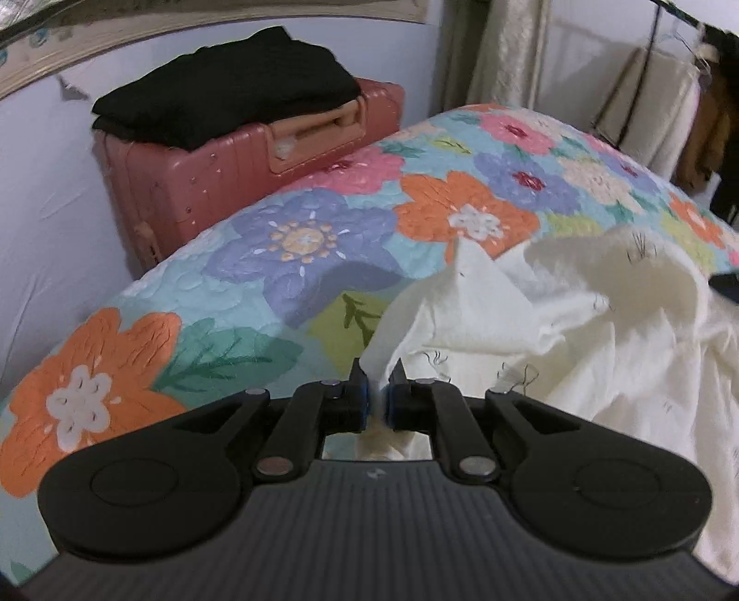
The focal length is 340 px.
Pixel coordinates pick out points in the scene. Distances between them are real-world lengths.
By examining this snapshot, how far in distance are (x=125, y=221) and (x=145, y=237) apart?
0.113 m

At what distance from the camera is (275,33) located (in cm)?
43.6

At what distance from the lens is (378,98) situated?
0.475m

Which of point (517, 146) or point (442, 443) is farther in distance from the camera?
point (517, 146)

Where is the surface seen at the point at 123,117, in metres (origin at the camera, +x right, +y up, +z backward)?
(-0.318, 0.228, -0.306)

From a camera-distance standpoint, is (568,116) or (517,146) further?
(568,116)

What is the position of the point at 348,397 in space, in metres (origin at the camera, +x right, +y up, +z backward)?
(-0.008, -0.030, -0.101)

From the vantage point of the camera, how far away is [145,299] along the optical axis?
232 millimetres

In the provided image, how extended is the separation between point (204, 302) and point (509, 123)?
24.74 inches

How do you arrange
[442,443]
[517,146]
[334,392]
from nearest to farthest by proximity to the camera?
1. [442,443]
2. [334,392]
3. [517,146]

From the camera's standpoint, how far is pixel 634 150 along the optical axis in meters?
0.760

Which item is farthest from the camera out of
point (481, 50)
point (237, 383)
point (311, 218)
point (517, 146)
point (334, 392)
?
point (481, 50)

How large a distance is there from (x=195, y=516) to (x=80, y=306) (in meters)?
0.673

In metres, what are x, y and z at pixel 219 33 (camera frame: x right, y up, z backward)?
(-0.273, 0.466, -0.431)

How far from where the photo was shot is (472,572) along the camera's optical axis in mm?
36

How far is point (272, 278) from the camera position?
26.4 cm

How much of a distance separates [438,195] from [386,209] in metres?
0.071

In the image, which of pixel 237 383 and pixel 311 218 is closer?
pixel 237 383

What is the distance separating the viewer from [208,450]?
0.062m

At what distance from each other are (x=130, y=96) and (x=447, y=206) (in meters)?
0.448

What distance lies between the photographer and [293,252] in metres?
0.287

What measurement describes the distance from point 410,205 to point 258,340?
211 mm

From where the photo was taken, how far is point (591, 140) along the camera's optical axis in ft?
2.033
